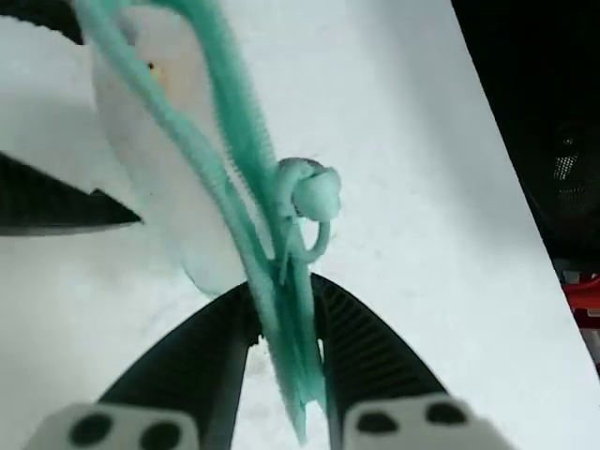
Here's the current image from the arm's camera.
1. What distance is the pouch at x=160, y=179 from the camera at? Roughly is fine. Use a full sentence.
The distance from the camera to the pouch at x=160, y=179 is 301mm.
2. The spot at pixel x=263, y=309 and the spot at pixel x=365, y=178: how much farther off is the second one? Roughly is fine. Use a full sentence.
Compared with the spot at pixel x=263, y=309, the spot at pixel x=365, y=178 is farther from the lens by 264mm.
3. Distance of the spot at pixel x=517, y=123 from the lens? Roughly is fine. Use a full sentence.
The distance between the lens and the spot at pixel x=517, y=123 is 533mm.
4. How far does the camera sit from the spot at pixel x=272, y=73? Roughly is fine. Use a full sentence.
Along the camera's viewing axis, the spot at pixel x=272, y=73 is 357mm out.
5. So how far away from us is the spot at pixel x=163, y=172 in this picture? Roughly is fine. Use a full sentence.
The camera is separated from the spot at pixel x=163, y=172 by 300mm.
